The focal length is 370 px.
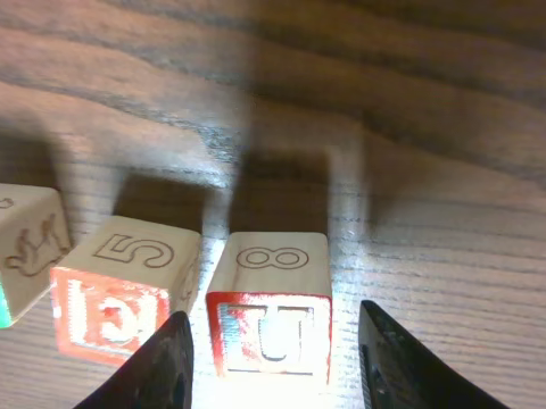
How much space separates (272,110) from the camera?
0.10 m

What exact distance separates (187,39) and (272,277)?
6.4 centimetres

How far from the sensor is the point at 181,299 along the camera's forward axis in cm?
10.1

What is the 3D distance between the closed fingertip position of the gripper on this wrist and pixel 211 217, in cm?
3.9

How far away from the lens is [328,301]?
0.09 meters

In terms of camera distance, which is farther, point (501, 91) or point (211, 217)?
point (211, 217)

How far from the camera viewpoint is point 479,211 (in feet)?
0.34

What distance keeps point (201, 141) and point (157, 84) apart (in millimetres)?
19

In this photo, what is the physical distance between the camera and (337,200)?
0.11 metres

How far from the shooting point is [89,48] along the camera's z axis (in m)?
0.10

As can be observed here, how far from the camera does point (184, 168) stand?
0.352 feet

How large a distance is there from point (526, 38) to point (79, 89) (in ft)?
0.37

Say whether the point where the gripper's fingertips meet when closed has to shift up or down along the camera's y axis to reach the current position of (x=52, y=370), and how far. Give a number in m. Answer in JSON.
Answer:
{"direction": "down", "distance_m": 0.034}

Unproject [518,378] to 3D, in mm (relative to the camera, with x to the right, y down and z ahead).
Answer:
(84, 60, 127)

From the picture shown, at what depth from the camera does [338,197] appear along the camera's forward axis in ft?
0.35

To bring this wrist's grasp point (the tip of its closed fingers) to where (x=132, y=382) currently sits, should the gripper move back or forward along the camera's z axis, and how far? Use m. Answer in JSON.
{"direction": "back", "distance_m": 0.034}

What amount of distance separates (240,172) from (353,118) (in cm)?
3.4

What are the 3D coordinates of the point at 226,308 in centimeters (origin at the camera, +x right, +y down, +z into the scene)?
(-1.1, 2.5, 8.8)

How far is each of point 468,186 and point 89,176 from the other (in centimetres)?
11.0

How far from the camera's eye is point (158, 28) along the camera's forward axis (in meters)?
0.09

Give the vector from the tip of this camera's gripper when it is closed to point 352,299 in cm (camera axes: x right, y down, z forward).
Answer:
(2.8, -0.4, 2.5)

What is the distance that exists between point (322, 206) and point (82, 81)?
7.6 centimetres

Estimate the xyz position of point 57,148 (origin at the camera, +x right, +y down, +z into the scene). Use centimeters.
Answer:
(-6.4, -1.7, 10.8)
